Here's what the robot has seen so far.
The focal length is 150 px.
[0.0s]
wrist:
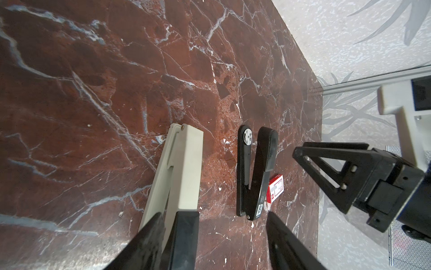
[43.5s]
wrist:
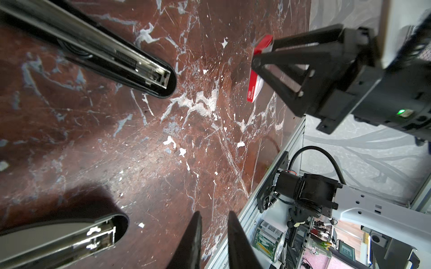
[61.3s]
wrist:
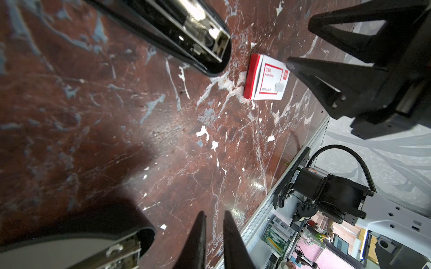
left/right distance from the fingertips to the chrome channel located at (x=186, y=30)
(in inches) Laterally, the chrome channel located at (x=186, y=30) lies away from the gripper tips by 0.4 in left.
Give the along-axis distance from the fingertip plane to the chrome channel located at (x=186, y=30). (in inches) The remaining forward travel before the fingers are even with the chrome channel located at (x=186, y=30) is 0.5 in.
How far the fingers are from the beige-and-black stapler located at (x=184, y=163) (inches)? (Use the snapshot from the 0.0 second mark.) The beige-and-black stapler located at (x=184, y=163) sits 2.7 in from the gripper's fingertips.
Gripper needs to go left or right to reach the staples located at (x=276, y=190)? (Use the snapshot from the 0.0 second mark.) With the gripper as reference, the staples located at (x=276, y=190) sit to the right.
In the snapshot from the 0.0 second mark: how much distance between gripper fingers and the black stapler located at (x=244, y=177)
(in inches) The black stapler located at (x=244, y=177) lies roughly 7.5 in from the fingertips.
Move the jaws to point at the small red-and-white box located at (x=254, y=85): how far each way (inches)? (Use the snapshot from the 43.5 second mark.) The alignment correction needed for the small red-and-white box located at (x=254, y=85) in the gripper's frame is 2.1 in right and 2.1 in up.
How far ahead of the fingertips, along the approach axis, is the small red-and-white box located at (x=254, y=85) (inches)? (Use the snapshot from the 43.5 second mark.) The small red-and-white box located at (x=254, y=85) lies ahead of the gripper tips, along the gripper axis, by 5.4 in.
